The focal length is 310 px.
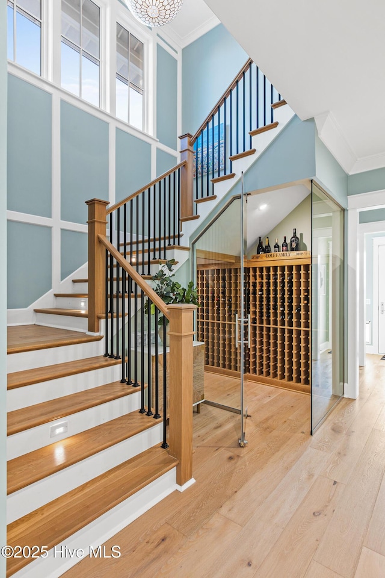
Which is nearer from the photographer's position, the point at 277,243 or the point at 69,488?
the point at 69,488

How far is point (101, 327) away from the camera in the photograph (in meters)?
2.62

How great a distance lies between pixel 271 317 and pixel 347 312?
36.8 inches

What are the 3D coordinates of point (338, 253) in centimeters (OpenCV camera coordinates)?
(165, -40, 351)

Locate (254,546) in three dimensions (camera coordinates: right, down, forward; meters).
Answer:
(0.31, 1.28, 1.55)

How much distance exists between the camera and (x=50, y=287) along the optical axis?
12.2ft

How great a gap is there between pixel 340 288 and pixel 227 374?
5.54ft

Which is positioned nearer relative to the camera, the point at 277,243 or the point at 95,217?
the point at 95,217

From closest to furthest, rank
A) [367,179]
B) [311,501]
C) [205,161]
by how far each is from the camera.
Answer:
[311,501] → [367,179] → [205,161]

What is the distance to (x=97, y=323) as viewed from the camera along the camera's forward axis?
8.53 feet

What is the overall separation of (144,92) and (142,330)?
438 centimetres

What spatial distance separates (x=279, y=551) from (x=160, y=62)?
6.28m

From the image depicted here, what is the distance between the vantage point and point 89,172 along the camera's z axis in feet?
13.5

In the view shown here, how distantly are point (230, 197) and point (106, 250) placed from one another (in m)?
1.46

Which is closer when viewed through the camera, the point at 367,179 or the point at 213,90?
the point at 367,179

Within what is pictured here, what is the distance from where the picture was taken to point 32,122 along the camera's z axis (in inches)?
140

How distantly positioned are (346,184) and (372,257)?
2.97 m

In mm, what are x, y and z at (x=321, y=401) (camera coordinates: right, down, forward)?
(1223, 1063, 2963)

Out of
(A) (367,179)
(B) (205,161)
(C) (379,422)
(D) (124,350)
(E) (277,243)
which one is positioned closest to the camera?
(D) (124,350)

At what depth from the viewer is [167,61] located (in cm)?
531

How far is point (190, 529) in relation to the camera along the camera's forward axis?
1638mm

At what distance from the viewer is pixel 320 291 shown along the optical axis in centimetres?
295

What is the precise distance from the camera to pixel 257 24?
1725 millimetres
